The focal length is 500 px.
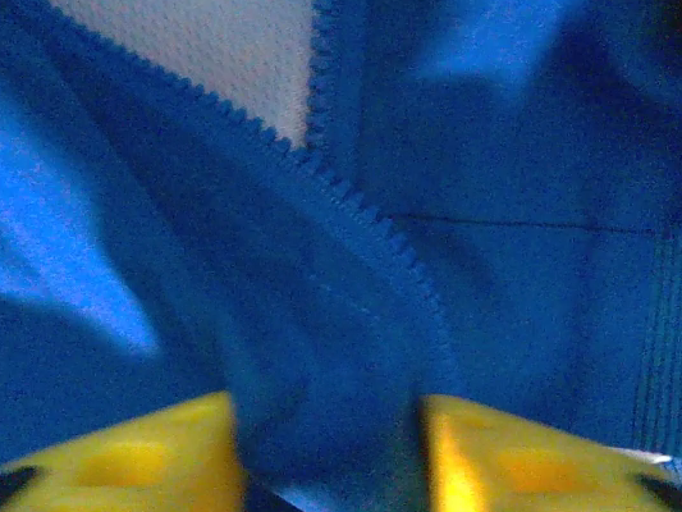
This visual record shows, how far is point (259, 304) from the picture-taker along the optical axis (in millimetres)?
89

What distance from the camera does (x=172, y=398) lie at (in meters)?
0.09

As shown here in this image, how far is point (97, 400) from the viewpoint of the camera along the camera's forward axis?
0.09 metres

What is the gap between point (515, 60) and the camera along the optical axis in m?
0.09

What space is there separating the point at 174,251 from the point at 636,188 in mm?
88

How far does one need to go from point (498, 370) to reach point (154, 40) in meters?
0.10

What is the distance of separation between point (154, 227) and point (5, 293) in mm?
31

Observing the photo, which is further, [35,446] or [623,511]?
[35,446]

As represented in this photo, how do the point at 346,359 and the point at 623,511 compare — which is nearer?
the point at 623,511

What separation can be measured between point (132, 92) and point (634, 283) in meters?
0.10

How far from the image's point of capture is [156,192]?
3.62 inches

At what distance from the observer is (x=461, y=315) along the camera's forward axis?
0.318 feet

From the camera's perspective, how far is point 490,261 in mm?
97

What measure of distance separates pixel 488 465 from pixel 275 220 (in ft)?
0.17

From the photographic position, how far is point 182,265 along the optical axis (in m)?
0.09

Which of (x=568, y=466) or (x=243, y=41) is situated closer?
(x=568, y=466)

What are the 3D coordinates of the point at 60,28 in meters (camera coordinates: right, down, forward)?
(-0.054, -0.043, 0.091)

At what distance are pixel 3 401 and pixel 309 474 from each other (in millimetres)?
62

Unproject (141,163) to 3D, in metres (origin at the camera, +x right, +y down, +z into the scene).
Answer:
(-0.038, -0.018, 0.093)

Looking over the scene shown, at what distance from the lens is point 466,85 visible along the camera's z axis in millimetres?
92

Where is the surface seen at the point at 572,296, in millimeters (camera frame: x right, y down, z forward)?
(45, 8, 98)
